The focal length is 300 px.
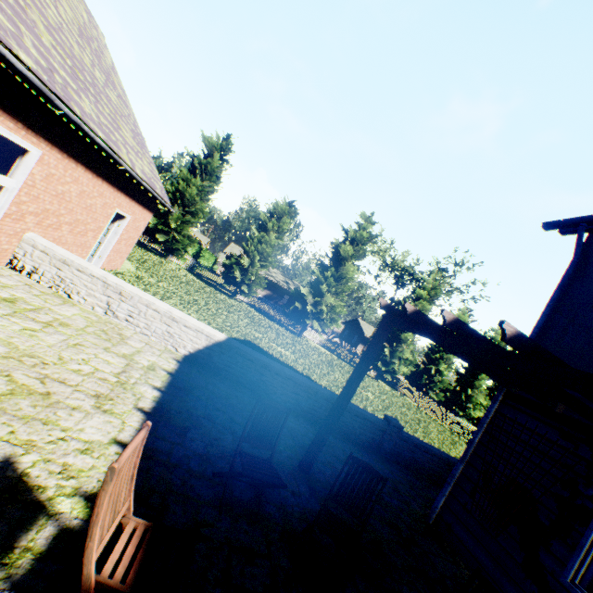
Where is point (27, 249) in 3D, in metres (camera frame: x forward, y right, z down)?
(6.18, -5.61, -0.97)

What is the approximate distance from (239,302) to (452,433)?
20.5 m

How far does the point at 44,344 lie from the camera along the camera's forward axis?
4328 mm

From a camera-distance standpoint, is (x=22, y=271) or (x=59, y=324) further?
(x=22, y=271)

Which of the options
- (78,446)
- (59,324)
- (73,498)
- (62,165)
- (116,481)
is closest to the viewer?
(116,481)

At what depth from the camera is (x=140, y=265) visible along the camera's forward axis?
1597 cm

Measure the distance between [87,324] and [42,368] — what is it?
2053mm

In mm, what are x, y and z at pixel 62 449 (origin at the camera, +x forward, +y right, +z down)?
(2871, -2265, 1485)

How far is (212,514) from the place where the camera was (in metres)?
3.14

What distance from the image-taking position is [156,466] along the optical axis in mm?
3326

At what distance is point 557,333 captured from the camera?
5.70 metres

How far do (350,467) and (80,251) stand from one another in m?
9.10

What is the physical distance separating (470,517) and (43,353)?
748 centimetres

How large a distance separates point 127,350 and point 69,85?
16.4ft

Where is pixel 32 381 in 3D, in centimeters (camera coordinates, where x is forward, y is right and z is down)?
(351, -312, 100)

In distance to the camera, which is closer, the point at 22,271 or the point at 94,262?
the point at 22,271

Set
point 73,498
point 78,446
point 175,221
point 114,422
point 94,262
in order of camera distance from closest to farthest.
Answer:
point 73,498 → point 78,446 → point 114,422 → point 94,262 → point 175,221

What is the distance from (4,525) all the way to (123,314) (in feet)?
16.7

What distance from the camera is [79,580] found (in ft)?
6.59

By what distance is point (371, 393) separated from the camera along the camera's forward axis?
18953 mm

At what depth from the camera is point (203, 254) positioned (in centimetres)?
3275

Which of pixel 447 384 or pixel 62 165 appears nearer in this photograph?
pixel 62 165

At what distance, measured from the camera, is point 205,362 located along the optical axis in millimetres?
7090
